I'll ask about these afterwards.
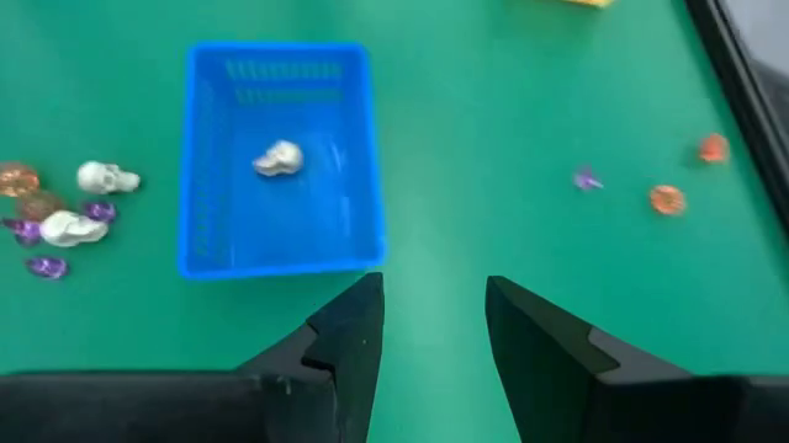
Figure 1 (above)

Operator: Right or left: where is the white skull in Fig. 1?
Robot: Left.
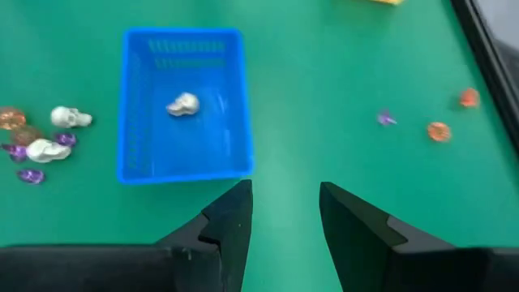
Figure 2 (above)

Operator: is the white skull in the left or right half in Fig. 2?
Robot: Left.
